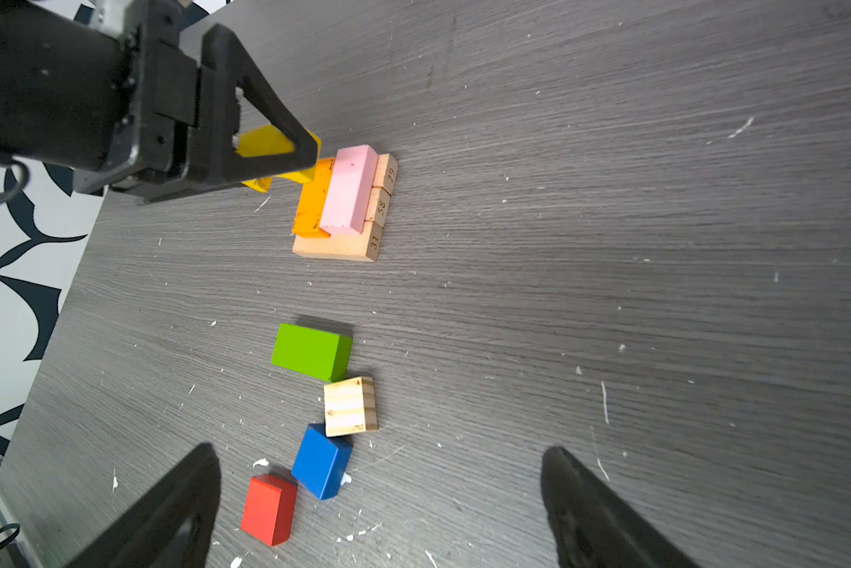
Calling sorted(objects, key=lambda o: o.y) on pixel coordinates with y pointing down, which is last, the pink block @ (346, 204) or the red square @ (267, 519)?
the red square
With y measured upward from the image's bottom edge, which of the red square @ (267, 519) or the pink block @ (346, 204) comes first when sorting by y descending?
the pink block
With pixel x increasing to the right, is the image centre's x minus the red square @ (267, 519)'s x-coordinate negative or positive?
positive
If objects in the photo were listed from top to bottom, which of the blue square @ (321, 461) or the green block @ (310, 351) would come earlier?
the green block
